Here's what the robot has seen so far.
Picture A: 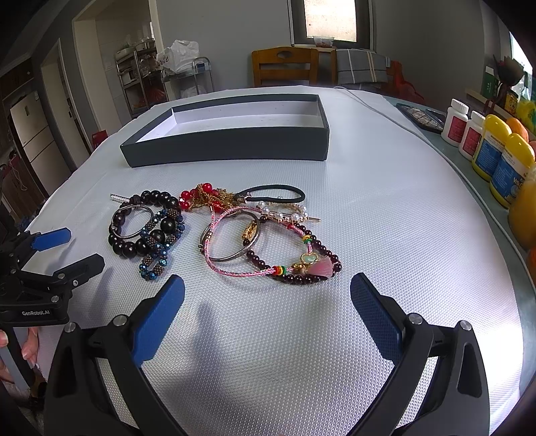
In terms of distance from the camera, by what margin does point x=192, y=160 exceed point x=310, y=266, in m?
0.123 m.

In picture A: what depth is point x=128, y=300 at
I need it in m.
0.125 m.

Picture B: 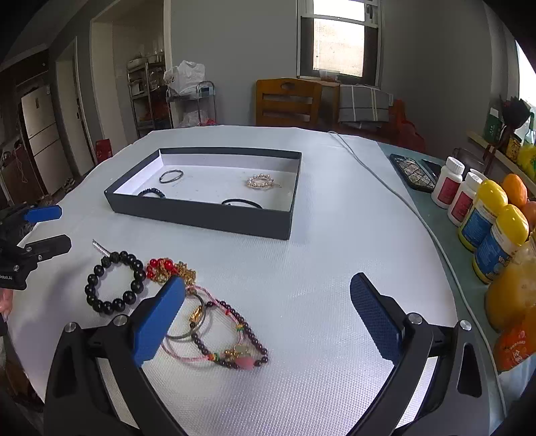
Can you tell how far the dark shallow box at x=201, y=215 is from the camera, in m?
0.237 m.

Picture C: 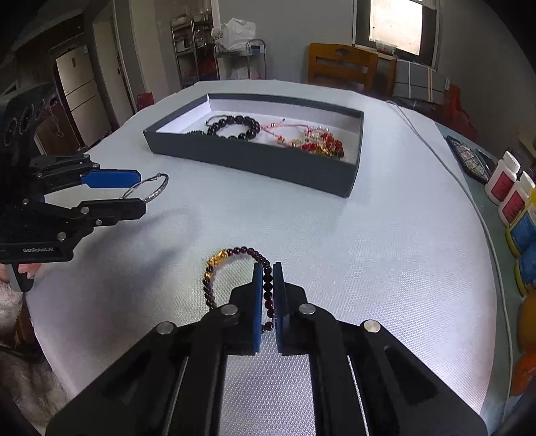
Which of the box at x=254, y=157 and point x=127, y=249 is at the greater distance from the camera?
The box at x=254, y=157.

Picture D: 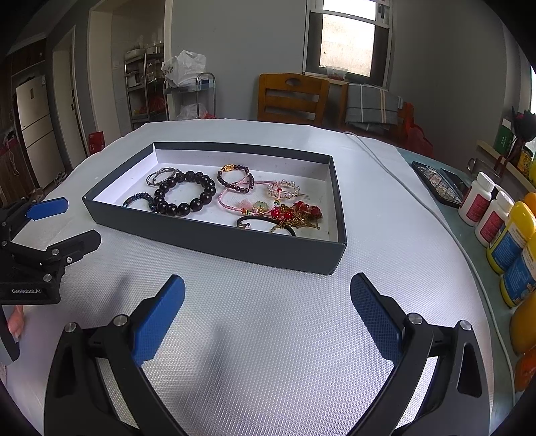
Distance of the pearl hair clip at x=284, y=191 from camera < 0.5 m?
Yes.

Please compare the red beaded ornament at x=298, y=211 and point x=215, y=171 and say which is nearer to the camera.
The red beaded ornament at x=298, y=211.

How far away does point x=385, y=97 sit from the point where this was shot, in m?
0.810 m.

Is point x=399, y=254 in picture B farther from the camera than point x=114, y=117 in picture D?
No.

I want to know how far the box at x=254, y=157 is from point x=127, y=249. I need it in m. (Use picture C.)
0.161 m.

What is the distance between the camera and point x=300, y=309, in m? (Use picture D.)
0.147 m.

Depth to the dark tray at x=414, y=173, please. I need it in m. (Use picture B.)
0.364 m.

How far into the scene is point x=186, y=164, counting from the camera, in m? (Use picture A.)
0.248 m.

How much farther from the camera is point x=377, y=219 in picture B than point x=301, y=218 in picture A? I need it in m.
0.107 m.

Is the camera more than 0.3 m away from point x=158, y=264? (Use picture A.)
No.

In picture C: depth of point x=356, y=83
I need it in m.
0.897 m.

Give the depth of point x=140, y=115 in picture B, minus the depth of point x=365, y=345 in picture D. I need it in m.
1.899 m.

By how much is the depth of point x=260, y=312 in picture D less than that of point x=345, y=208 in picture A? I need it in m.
0.026 m.

